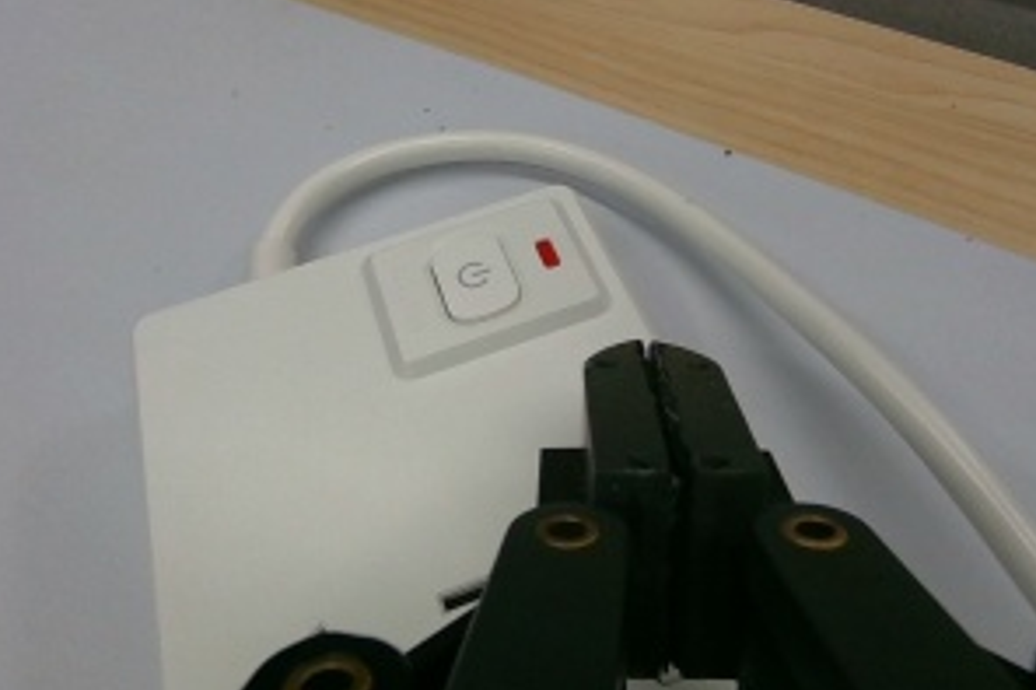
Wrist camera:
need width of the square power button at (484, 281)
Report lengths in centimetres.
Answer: 3.8 cm
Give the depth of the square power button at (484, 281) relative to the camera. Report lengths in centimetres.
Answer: 13.3 cm
